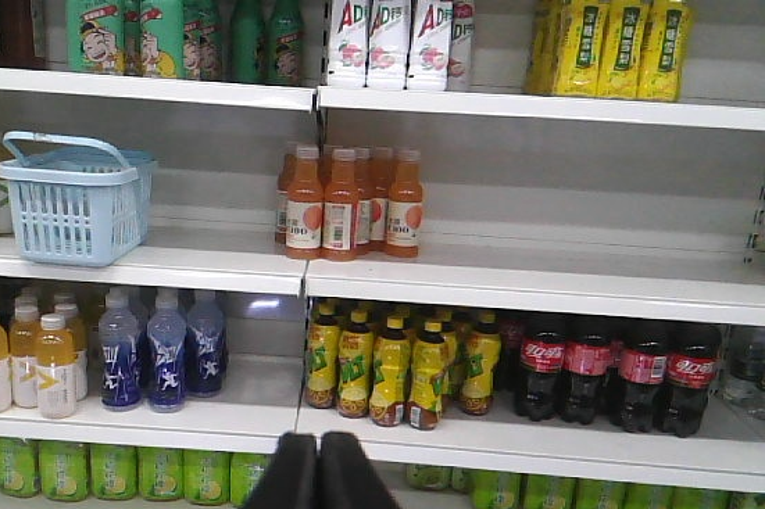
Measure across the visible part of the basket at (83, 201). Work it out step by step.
True size ≈ 24.8 cm
Endpoints: (10, 194), (149, 208)
Size in the image = √((149 − 10)² + (208 − 194)²) = 140 px
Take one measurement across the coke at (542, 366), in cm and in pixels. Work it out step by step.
True size ≈ 7.2 cm
Endpoints: (520, 364), (560, 369)
Size in the image = √((560 − 520)² + (369 − 364)²) = 40 px
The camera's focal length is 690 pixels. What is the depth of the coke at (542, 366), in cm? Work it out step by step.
Distance = focal length × true size ÷ size in the image = 690 × 7.2 ÷ 40 = 124.2 cm
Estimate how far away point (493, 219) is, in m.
1.423
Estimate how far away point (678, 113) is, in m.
1.022
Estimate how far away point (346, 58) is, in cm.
109.3
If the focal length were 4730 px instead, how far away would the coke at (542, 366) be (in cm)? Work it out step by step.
Distance = focal length × true size ÷ size in the image = 4730 × 7.2 ÷ 40 = 851.4 cm
